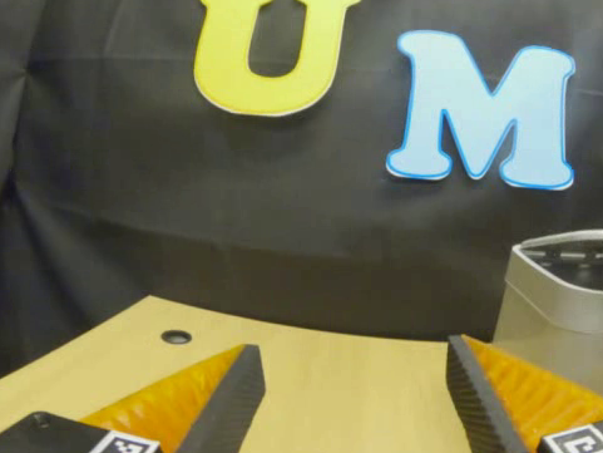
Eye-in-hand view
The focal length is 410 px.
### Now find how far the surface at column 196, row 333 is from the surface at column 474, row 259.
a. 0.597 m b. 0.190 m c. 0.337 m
a.

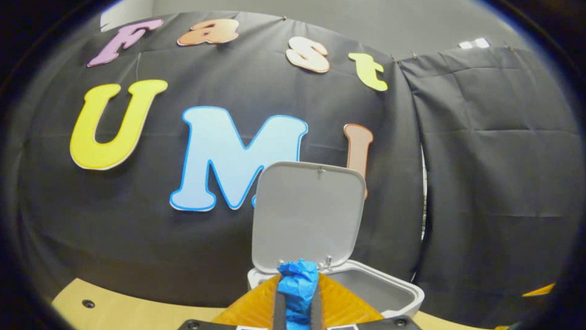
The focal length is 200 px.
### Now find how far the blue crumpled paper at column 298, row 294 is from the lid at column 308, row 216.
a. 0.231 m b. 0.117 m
a.

